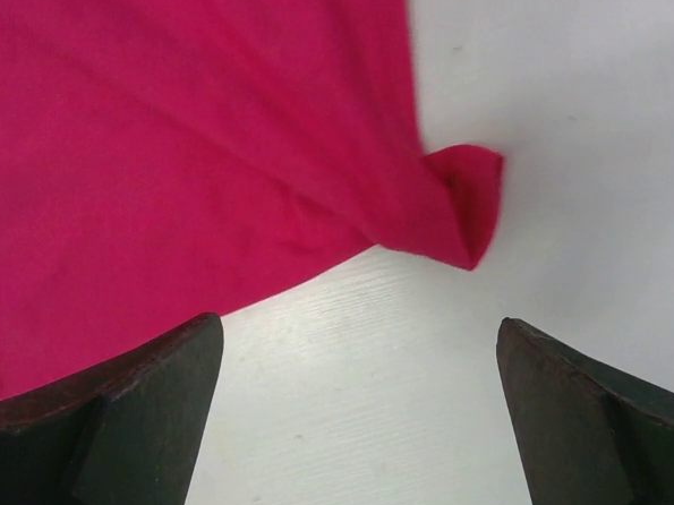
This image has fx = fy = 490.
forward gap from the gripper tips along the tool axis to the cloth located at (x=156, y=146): 131mm.
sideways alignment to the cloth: Left 108mm.
